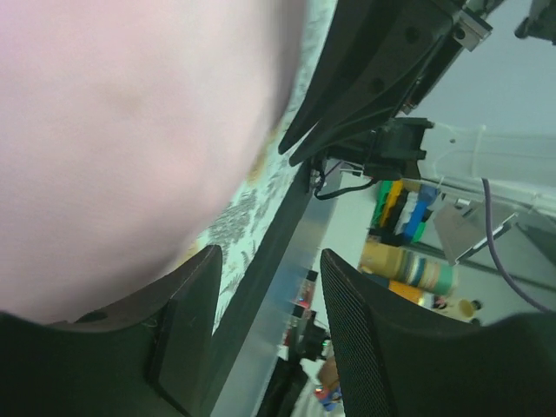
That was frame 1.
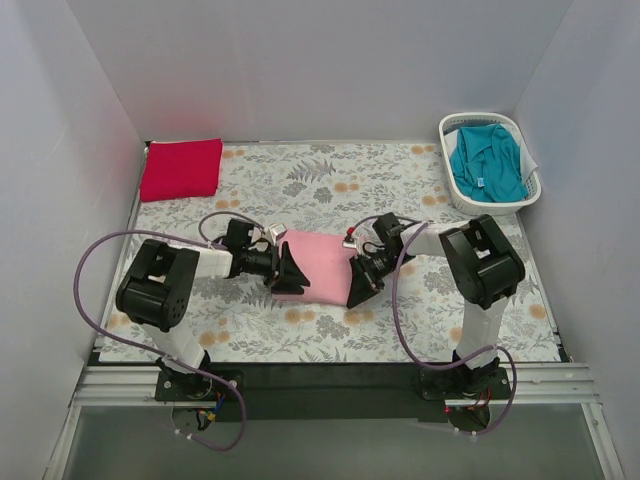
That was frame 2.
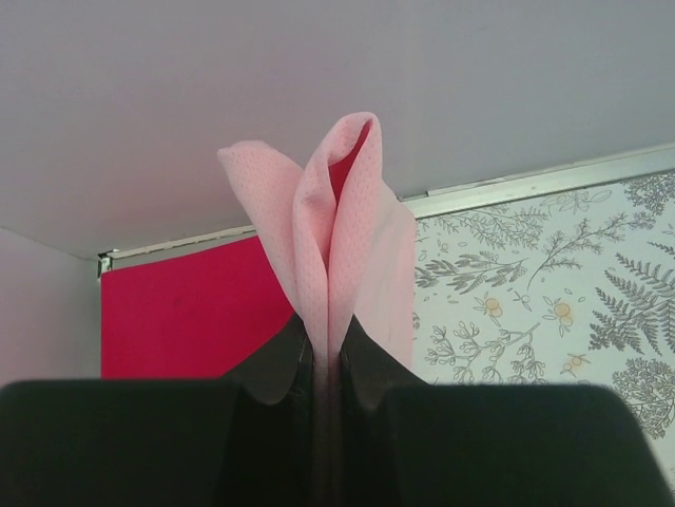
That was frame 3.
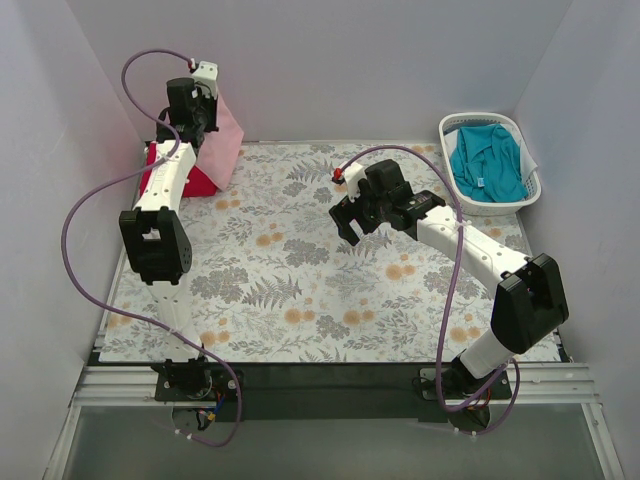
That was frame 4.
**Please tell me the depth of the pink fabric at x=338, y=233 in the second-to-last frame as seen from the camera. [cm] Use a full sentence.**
The range from the camera to the pink fabric at x=338, y=233 in the second-to-last frame is 11.8 centimetres.

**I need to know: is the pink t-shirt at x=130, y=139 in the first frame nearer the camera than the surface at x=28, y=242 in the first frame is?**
nope

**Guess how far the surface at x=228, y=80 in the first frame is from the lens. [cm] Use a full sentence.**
Looking through the camera, the surface at x=228, y=80 in the first frame is about 18.8 centimetres away.

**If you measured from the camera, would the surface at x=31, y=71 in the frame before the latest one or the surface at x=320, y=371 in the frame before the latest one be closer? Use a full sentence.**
Of the surface at x=31, y=71 in the frame before the latest one and the surface at x=320, y=371 in the frame before the latest one, the shallower in depth is the surface at x=320, y=371 in the frame before the latest one.

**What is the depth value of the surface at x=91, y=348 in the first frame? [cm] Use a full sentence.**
The range from the camera to the surface at x=91, y=348 in the first frame is 4.6 centimetres.

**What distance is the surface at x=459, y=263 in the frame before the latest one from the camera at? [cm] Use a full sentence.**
The surface at x=459, y=263 in the frame before the latest one appears at a camera distance of 38.5 centimetres.

